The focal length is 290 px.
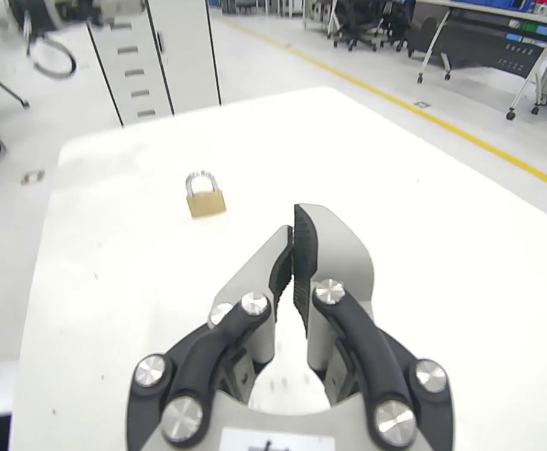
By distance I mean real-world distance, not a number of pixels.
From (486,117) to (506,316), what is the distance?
2.79 m

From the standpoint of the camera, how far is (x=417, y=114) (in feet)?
7.94

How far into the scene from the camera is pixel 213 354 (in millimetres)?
74

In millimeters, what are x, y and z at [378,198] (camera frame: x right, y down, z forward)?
(145, -37, 384)

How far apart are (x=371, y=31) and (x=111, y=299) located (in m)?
5.08

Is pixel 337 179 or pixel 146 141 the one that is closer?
pixel 337 179

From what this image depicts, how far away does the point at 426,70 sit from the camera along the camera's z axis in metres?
3.27

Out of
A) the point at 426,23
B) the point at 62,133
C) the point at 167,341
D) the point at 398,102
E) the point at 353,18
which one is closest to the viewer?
the point at 167,341

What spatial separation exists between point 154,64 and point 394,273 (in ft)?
6.36

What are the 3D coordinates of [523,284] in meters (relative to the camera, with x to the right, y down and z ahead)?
(0.250, 0.058, 0.275)

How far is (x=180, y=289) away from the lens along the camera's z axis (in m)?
0.30

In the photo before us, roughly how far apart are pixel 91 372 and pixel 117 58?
74.34 inches

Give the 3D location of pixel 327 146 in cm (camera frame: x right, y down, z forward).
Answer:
(9.8, -13.8, 49.4)

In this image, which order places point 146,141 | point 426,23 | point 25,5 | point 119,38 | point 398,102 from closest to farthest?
point 25,5 < point 146,141 < point 119,38 < point 398,102 < point 426,23

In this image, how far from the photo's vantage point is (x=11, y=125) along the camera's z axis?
2.33 meters

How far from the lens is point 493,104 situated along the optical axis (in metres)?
2.54

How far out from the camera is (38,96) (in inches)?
109.35

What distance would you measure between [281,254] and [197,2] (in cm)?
208.3

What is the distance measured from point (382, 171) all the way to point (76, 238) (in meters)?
0.43

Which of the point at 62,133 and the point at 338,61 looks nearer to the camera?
the point at 62,133

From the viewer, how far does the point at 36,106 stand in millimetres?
2590

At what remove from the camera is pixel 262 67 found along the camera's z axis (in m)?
3.26

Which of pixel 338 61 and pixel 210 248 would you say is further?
pixel 338 61
